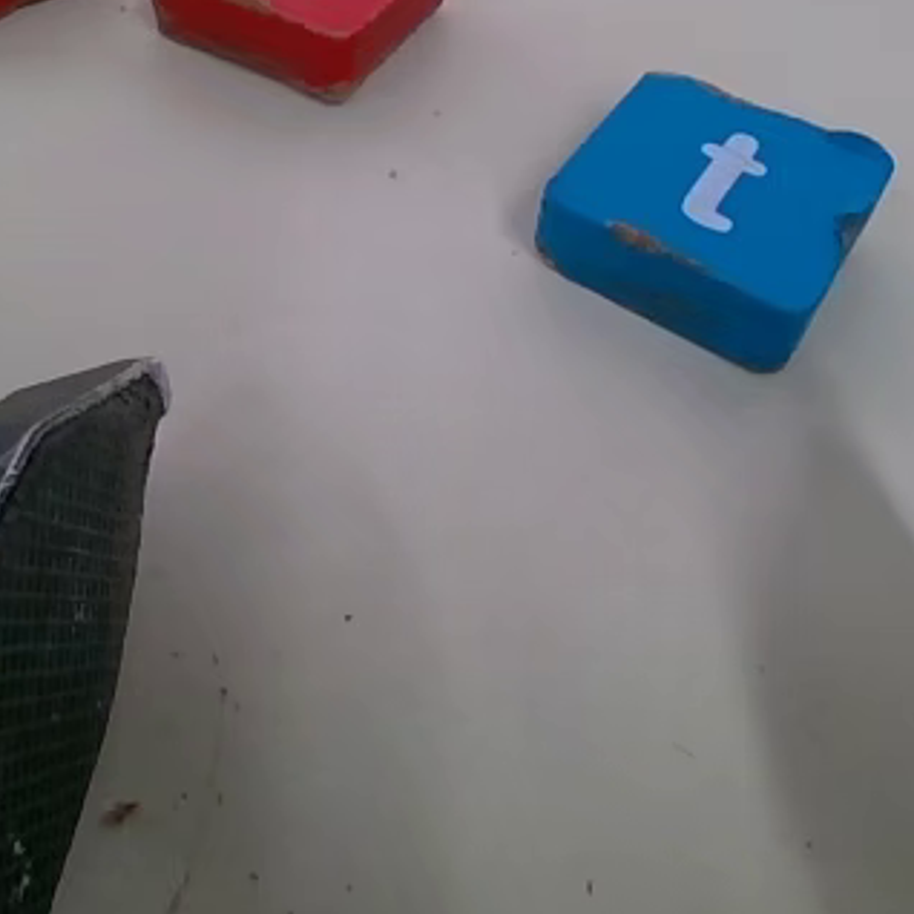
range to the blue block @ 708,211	13cm
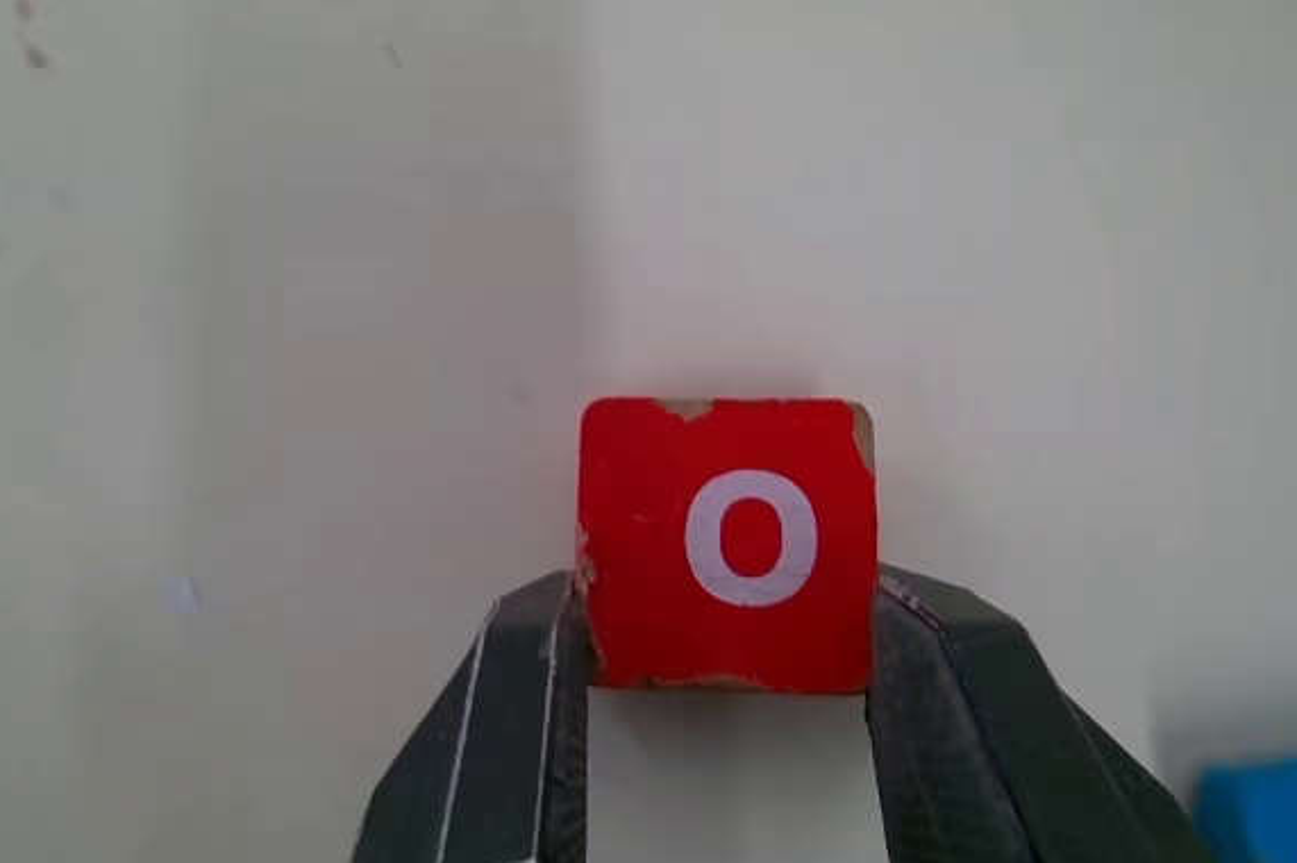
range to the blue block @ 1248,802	9cm
